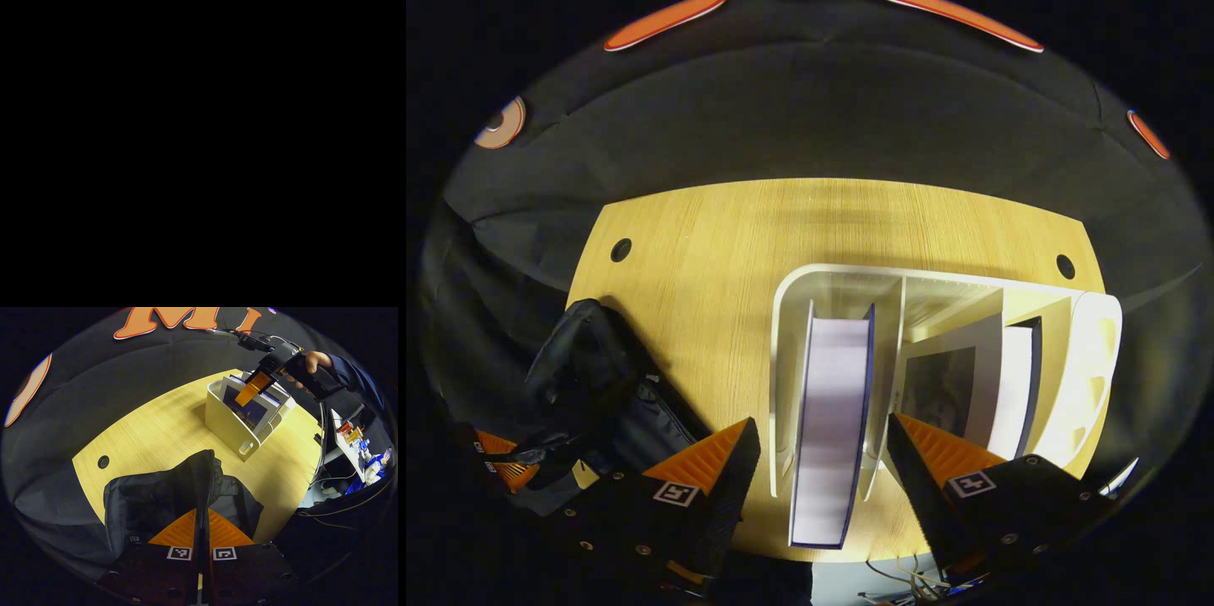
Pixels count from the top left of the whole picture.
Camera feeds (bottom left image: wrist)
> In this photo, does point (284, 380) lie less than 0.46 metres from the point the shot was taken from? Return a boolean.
False
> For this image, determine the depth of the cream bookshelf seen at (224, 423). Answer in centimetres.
40.1 centimetres.
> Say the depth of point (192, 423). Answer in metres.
0.512 metres.
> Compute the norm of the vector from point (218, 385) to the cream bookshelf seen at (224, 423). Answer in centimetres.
14.5 centimetres.
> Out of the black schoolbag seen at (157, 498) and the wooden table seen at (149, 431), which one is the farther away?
The wooden table.
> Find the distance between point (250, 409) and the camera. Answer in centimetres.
31.4 centimetres.
